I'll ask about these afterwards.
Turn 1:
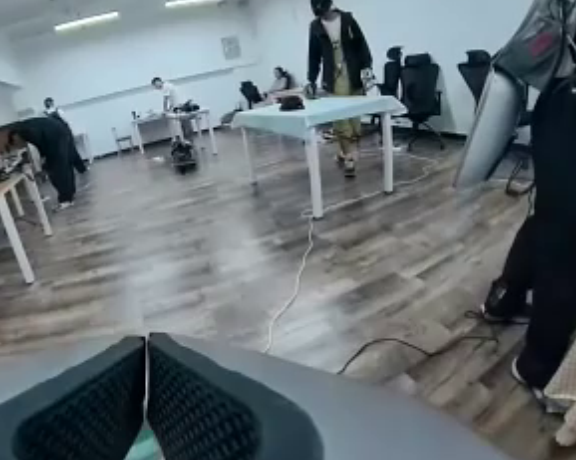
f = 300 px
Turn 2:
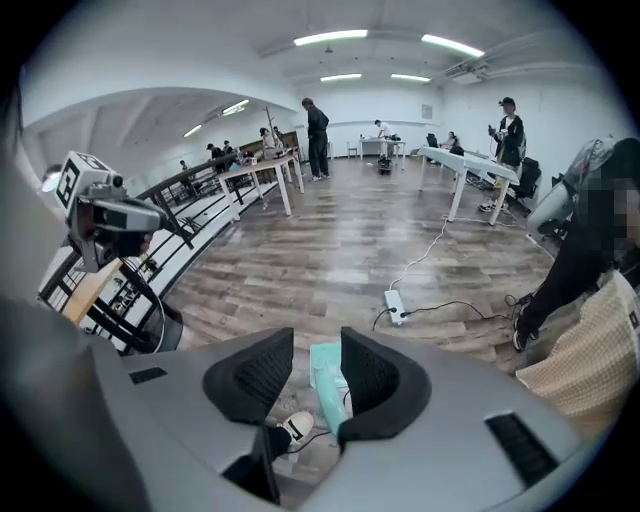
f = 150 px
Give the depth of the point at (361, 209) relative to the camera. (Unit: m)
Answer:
1.96 m
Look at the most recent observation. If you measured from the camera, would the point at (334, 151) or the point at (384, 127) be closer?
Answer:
The point at (384, 127)
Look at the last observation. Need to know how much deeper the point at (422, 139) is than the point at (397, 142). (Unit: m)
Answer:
1.53 m
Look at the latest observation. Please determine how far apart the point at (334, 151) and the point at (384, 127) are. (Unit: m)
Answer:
2.32 m
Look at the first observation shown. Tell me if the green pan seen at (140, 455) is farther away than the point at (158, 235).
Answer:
No
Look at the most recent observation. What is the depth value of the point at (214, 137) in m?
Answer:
4.97 m
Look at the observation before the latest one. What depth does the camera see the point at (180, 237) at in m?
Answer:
2.19 m
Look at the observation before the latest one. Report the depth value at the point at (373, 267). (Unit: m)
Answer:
1.79 m
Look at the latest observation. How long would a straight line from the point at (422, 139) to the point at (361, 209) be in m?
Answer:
6.24 m
